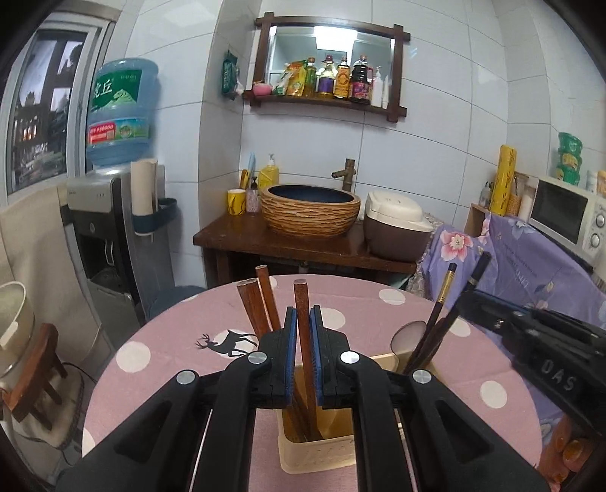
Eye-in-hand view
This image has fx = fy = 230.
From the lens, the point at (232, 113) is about 88 centimetres away.
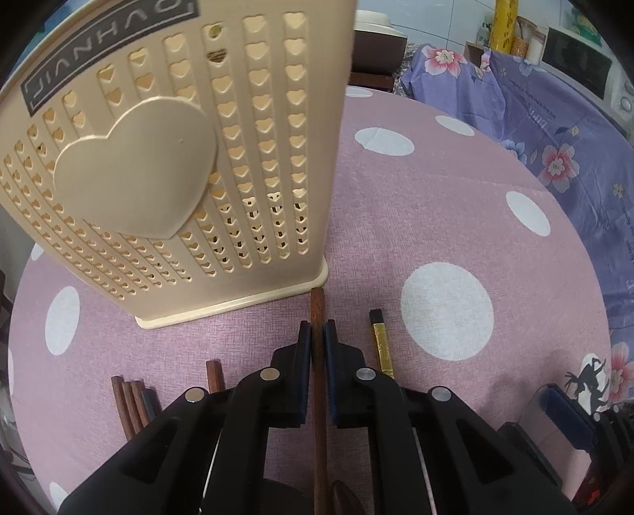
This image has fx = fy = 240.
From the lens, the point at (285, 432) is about 10 centimetres away.
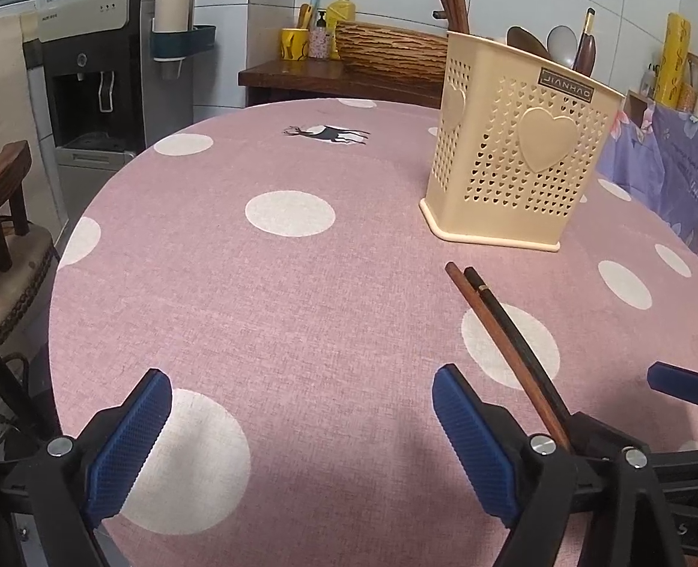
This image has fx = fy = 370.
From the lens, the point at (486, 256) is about 28 centimetres away.
